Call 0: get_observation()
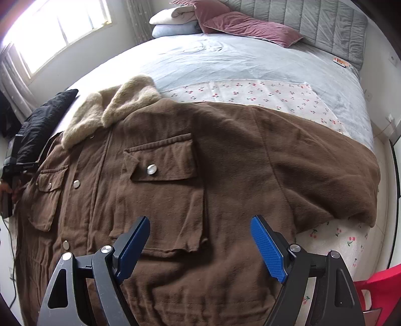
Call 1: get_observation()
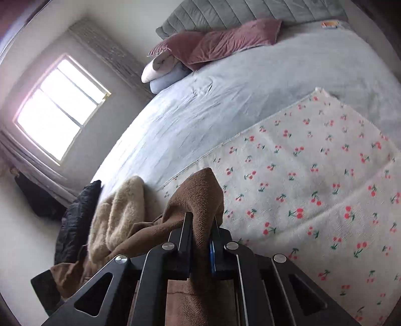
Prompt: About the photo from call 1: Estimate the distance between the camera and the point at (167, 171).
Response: 35.1 cm

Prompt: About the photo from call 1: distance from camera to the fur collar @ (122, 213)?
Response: 26.4 cm

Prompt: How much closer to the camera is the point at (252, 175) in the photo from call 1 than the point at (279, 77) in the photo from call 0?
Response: 13.4 cm

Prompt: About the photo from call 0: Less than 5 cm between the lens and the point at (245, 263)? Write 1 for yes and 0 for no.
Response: 0

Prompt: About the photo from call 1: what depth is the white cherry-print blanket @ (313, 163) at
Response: 15.4 cm

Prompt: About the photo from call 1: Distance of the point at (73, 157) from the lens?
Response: 168.2 cm

